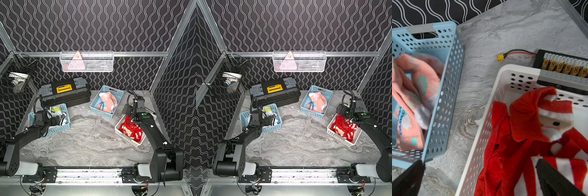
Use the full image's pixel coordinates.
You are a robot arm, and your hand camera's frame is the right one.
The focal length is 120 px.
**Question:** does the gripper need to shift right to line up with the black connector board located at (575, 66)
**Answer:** Yes

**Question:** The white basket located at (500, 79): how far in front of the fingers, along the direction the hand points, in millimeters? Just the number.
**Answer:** 139

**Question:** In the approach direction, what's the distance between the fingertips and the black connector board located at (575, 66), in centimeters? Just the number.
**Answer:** 17.8

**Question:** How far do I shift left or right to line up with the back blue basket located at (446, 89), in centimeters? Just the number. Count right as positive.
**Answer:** -8.0

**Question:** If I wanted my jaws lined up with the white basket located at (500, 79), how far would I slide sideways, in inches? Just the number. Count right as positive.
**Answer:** +1.3

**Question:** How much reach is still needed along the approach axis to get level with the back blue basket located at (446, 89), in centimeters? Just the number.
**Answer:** 17.6

